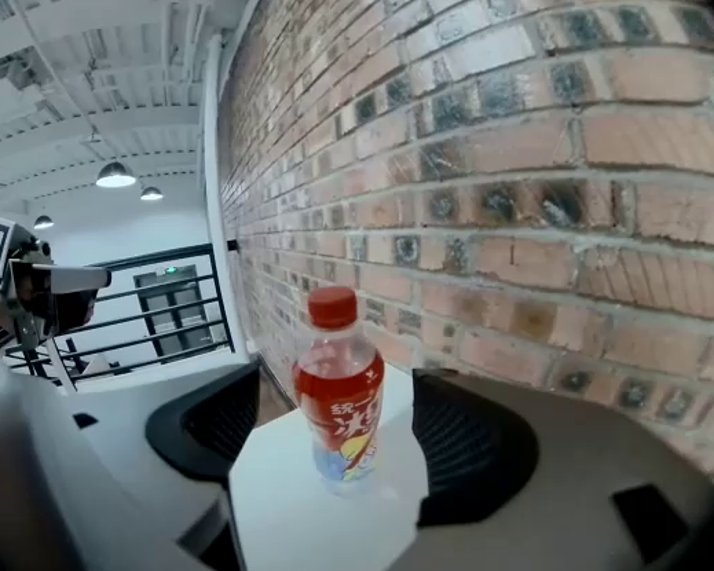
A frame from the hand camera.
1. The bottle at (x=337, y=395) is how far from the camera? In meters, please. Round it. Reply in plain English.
Roughly 0.13 m.
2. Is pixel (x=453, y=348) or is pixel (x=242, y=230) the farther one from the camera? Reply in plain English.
My answer is pixel (x=242, y=230).
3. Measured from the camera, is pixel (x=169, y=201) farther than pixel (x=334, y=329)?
Yes.
